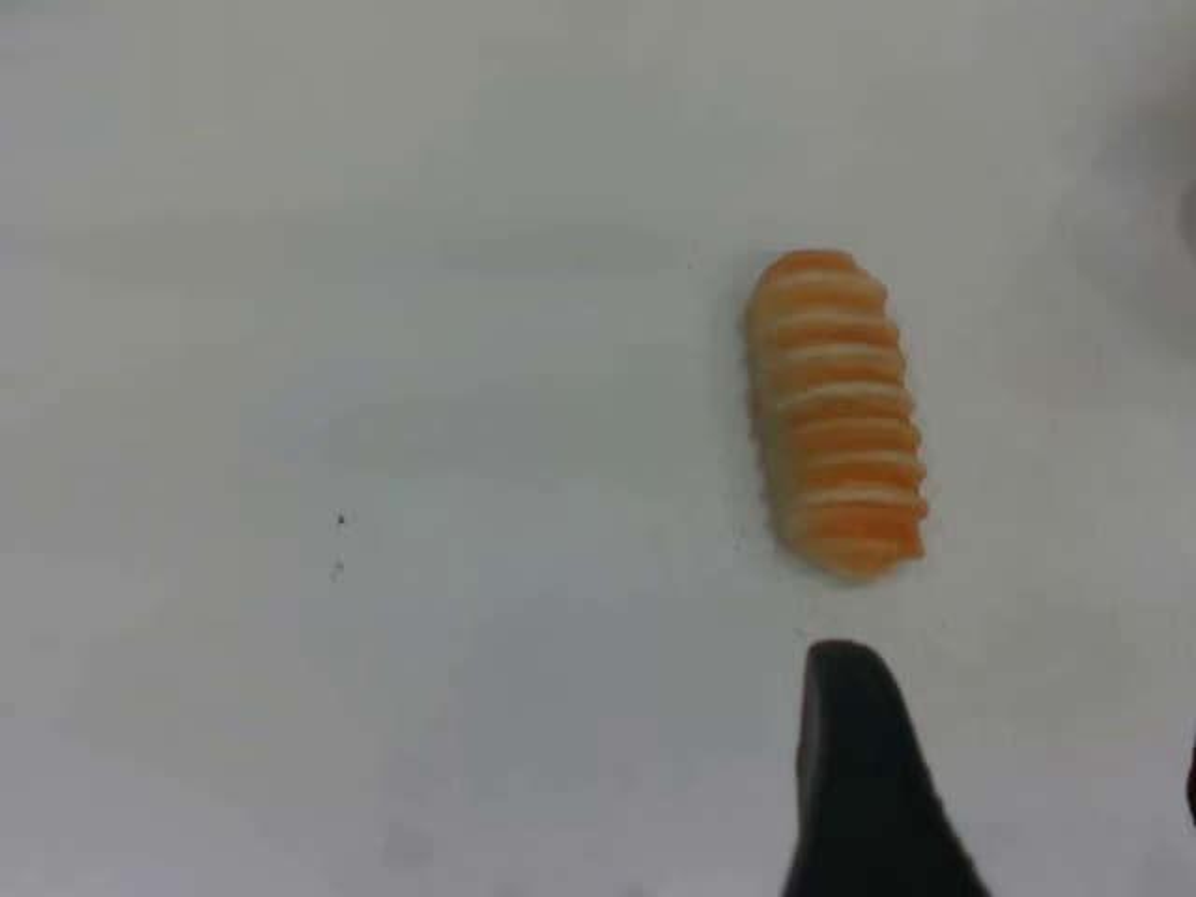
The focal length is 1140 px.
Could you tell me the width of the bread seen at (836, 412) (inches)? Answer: 2.8
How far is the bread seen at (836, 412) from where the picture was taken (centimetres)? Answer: 46.4
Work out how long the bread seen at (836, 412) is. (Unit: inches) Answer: 5.8
